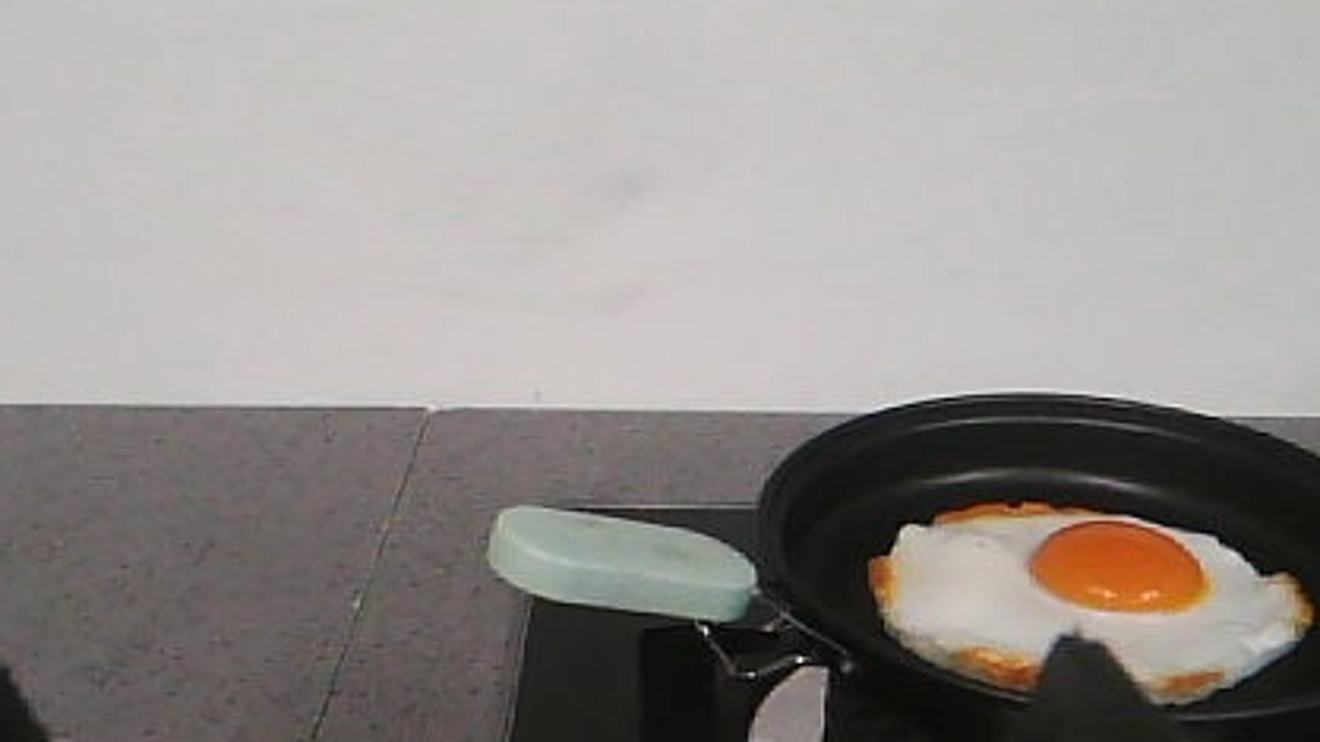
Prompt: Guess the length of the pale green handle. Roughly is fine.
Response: The maximum extent of the pale green handle is roughly 6 cm.

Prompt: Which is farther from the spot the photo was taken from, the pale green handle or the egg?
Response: Of the pair the pale green handle and the egg, the one farther out is the egg.

